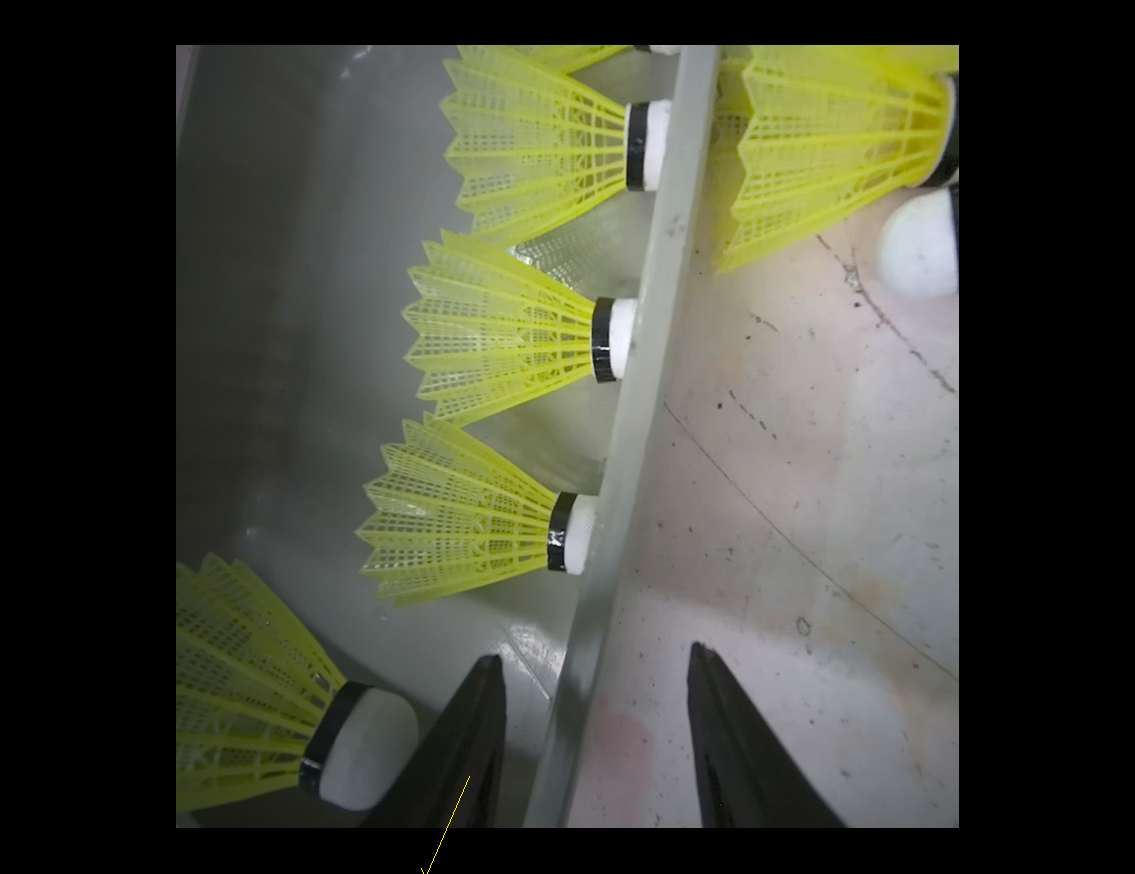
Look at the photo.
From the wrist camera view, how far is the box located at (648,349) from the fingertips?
6.8 cm

